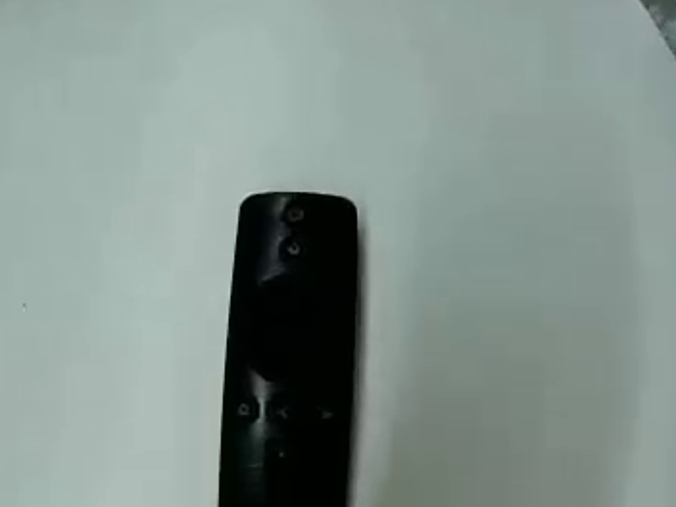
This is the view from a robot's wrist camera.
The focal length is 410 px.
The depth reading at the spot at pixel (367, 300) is 13 centimetres.
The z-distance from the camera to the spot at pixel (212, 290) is 13 centimetres.
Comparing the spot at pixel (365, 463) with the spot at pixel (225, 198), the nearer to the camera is the spot at pixel (365, 463).
